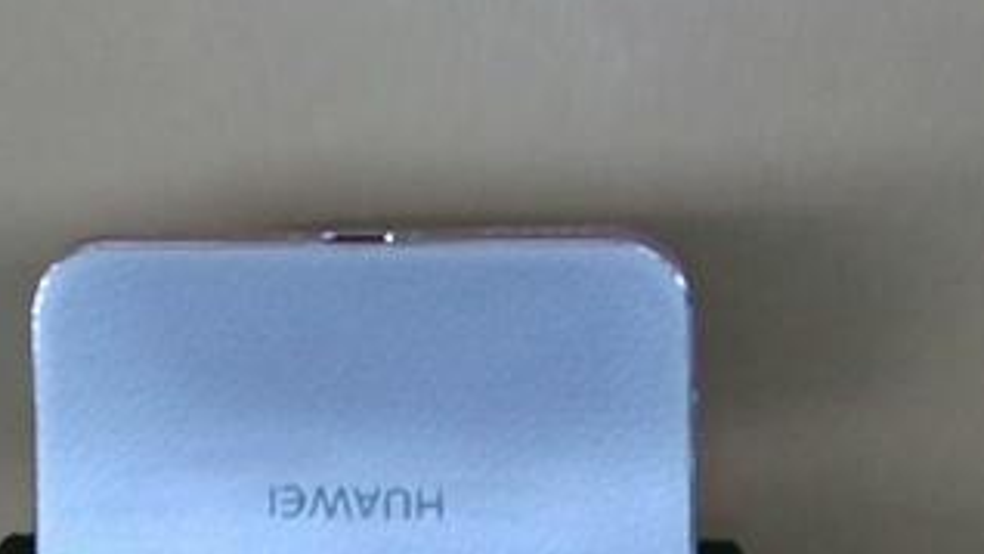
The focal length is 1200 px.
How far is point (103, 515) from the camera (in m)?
0.129
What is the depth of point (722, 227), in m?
0.159
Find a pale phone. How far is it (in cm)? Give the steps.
Location: (363, 481)
Endpoints: (38, 543), (691, 543)
Size in the image = 691 - 38 = 653 px
Actual size ≈ 7.0 cm
Distance from the camera = focal length × actual size / size in the image = 1200 × 7.0 / 653 = 12.9 cm
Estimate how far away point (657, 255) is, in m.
0.128
